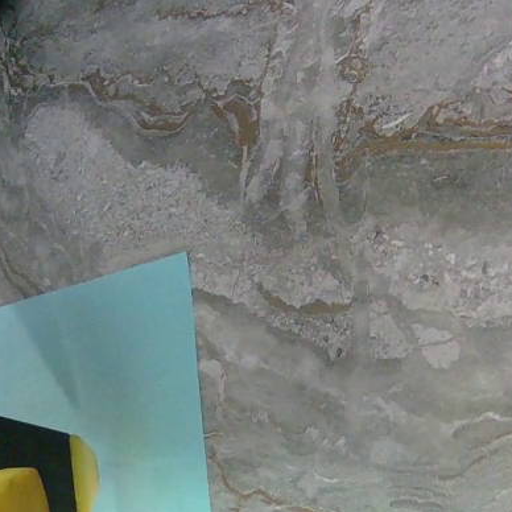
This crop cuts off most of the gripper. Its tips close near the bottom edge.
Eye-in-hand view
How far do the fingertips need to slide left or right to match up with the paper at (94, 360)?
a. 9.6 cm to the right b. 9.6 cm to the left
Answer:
b
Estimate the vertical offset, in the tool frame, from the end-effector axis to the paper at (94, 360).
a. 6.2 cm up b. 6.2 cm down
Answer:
b
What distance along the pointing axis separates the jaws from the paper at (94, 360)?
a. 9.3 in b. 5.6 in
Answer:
b
